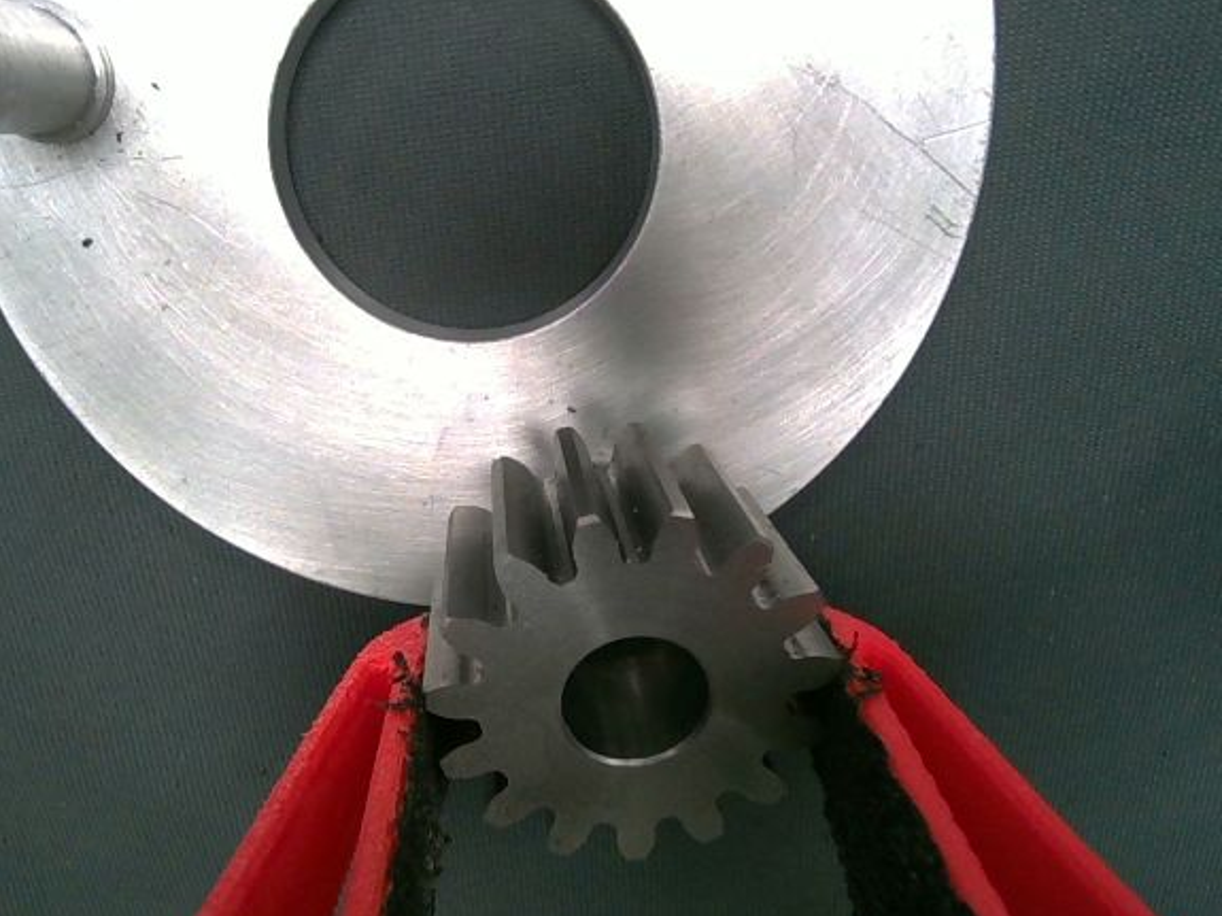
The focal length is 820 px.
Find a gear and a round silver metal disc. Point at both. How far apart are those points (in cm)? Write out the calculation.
Gear: pixel (623, 630), depth ≈ 7.8 cm
Round silver metal disc: pixel (819, 49), depth ≈ 10.2 cm
Offset in the image plane ≈ 7.2 cm
Depth offset = 10.2 - 7.8 = 2.4 cm
Straight-line distance = √(offset in the image plane² + depth offset²) = √(7.2² + 2.4²) = 7.6 cm
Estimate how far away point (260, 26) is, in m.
0.101
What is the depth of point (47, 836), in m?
0.154
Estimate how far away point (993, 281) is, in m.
0.120
